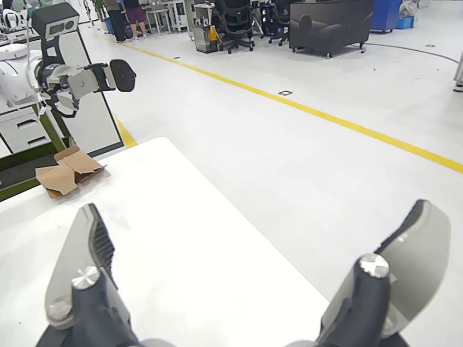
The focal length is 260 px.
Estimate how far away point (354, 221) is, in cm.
129.0
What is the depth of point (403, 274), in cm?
7.4
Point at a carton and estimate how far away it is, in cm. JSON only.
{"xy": [76, 165], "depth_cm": 69.3}
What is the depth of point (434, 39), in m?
3.818
